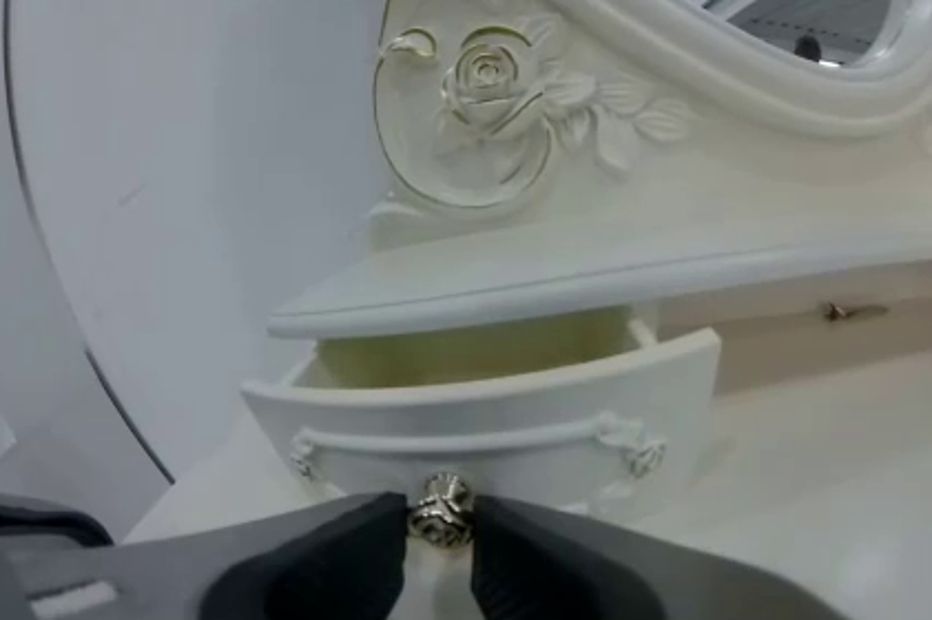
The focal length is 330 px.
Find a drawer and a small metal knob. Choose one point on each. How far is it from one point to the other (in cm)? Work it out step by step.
Drawer: pixel (570, 410), depth ≈ 10.0 cm
Small metal knob: pixel (443, 517), depth ≈ 10.1 cm
Difference across the image ≈ 5.4 cm
Depth difference = 10.1 − 10.0 = 0.1 cm
Total distance = √(difference across the image² + depth difference²) = √(5.4² + 0.1²) = 5.4 cm
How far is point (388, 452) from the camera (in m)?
0.113
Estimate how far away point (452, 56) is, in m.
0.182
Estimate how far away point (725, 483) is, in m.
0.119
